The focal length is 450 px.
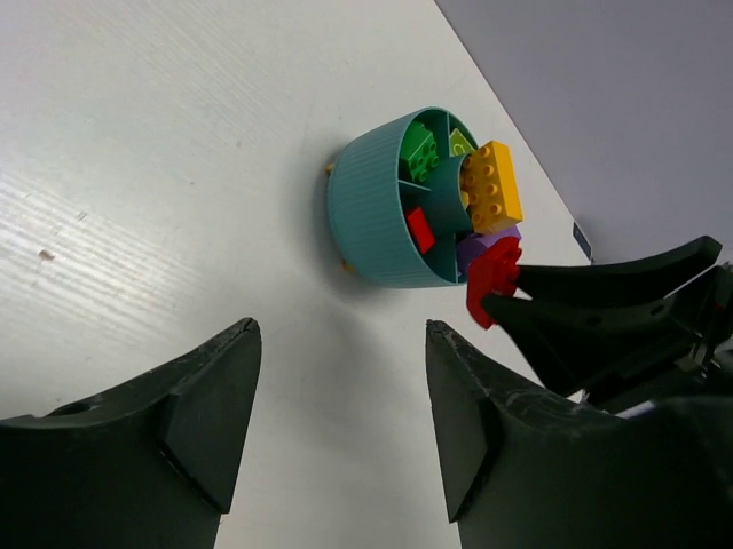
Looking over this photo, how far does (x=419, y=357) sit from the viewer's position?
47.9cm

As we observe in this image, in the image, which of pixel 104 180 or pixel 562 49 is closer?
pixel 104 180

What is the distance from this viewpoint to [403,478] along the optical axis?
445mm

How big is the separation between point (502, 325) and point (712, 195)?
675 mm

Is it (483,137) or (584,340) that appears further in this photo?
(483,137)

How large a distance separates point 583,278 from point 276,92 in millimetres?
274

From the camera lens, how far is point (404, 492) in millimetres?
444

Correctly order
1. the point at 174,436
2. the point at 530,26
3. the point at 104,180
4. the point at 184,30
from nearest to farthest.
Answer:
the point at 174,436, the point at 104,180, the point at 184,30, the point at 530,26

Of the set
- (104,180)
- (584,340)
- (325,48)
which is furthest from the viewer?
(325,48)

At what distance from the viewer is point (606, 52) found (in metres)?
0.566

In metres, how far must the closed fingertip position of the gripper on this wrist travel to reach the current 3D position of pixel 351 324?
0.262

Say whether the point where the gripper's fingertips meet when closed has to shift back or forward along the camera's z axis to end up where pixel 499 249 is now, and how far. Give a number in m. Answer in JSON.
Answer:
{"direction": "forward", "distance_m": 0.145}

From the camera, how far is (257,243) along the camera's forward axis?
344 mm

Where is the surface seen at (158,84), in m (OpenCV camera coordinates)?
(-0.133, -0.130, 0.297)

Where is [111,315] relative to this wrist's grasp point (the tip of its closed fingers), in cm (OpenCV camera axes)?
(-14.1, 0.5, 11.6)

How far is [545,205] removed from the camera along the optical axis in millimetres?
774

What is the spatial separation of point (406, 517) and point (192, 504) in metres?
0.409

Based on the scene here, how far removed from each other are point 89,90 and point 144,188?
63 mm

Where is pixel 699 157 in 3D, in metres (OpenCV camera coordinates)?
(0.515, -0.184, 0.670)

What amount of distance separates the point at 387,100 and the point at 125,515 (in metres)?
0.472

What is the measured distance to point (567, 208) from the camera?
85.1cm

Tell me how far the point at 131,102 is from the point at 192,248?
0.328 ft

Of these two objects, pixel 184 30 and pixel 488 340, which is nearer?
pixel 184 30

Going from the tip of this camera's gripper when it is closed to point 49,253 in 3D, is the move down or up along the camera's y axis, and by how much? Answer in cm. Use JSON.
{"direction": "up", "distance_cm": 3.1}

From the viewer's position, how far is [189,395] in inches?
3.43

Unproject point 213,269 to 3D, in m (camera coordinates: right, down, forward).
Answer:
(-0.102, -0.007, 0.316)

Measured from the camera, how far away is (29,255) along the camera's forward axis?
9.40 inches
